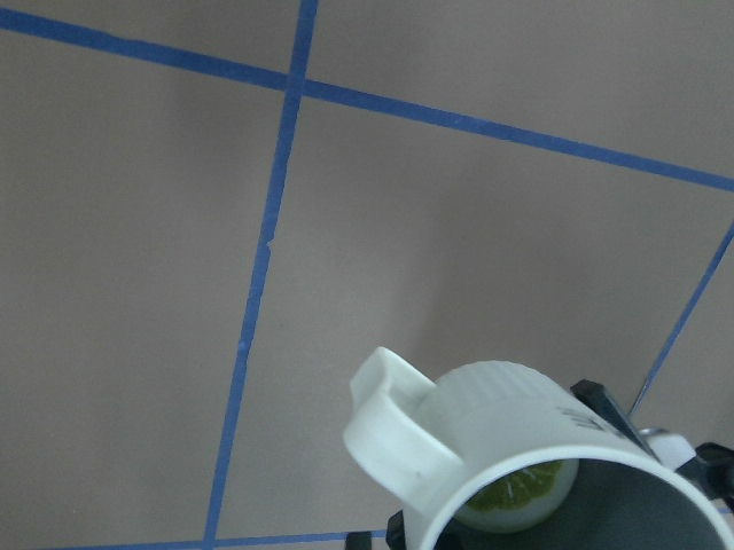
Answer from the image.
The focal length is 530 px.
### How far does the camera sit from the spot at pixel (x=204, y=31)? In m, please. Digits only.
0.288

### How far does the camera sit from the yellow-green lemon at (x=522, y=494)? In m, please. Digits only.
0.212

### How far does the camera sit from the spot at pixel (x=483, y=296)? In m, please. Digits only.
0.419

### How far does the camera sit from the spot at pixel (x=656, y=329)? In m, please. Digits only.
0.494

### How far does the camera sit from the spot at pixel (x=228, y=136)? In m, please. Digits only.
0.314

